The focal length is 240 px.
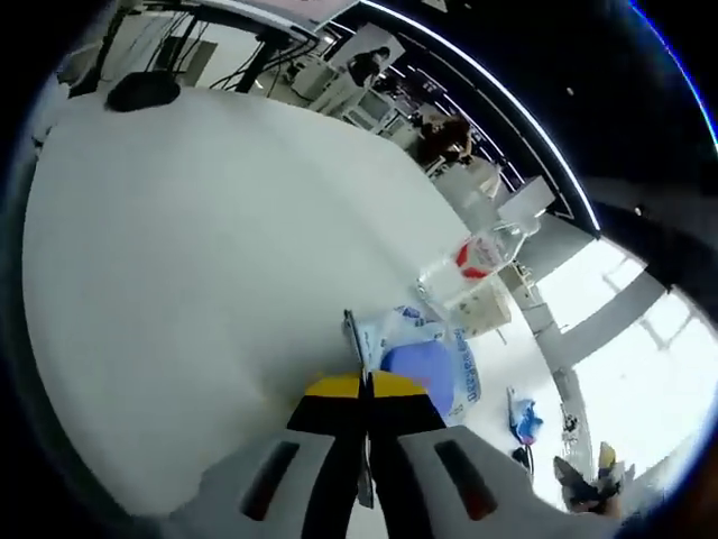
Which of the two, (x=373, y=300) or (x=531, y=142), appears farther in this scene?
(x=531, y=142)

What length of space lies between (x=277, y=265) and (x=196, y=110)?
24.2 cm

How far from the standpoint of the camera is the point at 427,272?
0.302m

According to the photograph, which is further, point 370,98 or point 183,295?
point 370,98

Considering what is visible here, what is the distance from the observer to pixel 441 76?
12.982 feet

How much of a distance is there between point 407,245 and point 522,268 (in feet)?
11.864

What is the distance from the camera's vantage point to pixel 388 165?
0.618 meters

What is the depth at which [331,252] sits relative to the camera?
0.744 feet

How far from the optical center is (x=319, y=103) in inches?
114.15

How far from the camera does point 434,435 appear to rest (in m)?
0.057

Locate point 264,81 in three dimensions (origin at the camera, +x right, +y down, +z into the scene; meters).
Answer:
(-1.642, -2.969, 2.650)

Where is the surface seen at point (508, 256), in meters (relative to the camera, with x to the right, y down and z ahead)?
(0.168, -0.012, 0.244)

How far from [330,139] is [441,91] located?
10.975 feet

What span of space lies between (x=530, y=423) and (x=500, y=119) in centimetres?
581.2

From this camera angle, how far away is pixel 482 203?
114.2 cm

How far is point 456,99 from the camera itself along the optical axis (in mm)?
4299

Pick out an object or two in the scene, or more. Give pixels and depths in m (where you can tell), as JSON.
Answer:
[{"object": "white worktop", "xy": [191, 247], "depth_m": 0.124}, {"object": "white-and-blue printed pouch", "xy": [421, 354], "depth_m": 0.156}, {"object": "clear plastic bottle", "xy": [477, 256]}, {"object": "pale carton", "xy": [488, 305], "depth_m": 0.264}]

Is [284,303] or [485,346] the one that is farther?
[485,346]
